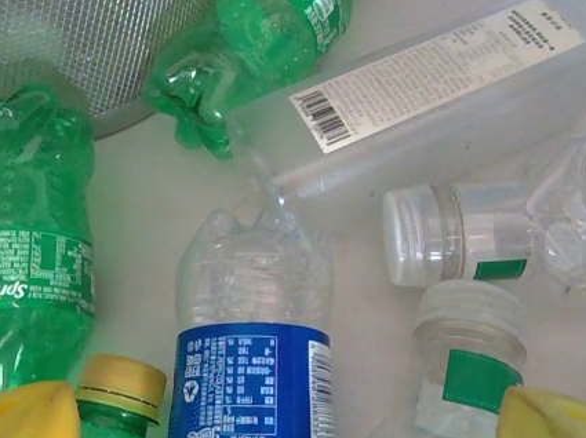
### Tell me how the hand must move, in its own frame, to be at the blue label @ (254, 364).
0.4 inches left, 1.7 inches down and 2.4 inches forward

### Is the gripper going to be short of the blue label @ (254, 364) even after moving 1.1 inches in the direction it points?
yep

